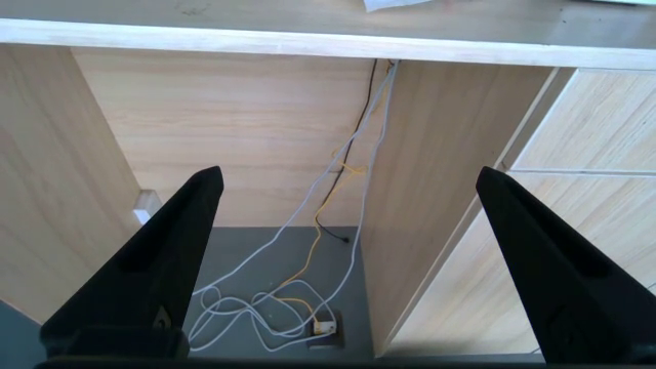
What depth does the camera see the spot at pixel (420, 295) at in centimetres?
65.7

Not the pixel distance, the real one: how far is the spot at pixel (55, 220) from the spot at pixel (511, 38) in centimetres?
87.2

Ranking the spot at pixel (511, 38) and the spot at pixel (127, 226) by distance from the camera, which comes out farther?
spot at pixel (127, 226)

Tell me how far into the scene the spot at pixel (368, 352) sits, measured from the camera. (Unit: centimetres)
102.9

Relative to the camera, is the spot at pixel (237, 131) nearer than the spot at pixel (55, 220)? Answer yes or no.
no

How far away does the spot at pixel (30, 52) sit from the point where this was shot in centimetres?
66.2

